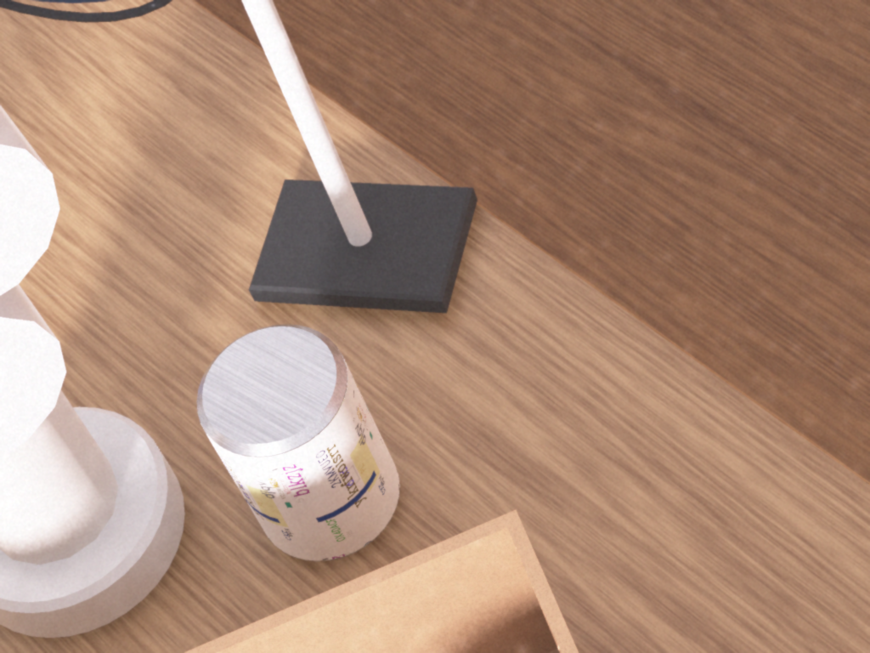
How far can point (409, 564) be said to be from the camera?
0.997 metres

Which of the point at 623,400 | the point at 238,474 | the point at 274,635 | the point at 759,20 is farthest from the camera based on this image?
the point at 759,20

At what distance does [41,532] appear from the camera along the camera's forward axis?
1.124m

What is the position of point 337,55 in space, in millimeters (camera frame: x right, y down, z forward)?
(-100, -279, 2366)

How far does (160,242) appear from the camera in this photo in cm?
129.6

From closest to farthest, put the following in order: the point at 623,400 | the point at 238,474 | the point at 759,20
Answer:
the point at 238,474 → the point at 623,400 → the point at 759,20

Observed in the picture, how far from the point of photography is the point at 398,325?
122.4cm

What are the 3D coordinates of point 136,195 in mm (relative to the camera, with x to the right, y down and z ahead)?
(-171, -75, 1320)

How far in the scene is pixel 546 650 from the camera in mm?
1087

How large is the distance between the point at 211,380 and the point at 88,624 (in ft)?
0.500

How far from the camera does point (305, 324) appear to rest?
123.9cm

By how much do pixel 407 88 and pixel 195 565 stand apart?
47.59 inches

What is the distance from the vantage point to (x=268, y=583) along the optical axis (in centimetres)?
115.2

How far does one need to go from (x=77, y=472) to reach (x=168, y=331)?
0.159 m

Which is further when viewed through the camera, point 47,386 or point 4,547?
point 4,547

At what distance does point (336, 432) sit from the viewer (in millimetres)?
1075

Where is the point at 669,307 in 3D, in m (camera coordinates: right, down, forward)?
(0.213, -0.017, 2.092)

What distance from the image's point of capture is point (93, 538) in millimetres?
1147

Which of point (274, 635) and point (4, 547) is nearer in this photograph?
point (274, 635)

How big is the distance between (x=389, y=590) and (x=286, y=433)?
0.336 ft

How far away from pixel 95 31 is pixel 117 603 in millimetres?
411

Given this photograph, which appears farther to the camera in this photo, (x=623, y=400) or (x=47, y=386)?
(x=623, y=400)

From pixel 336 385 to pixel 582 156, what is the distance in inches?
46.14
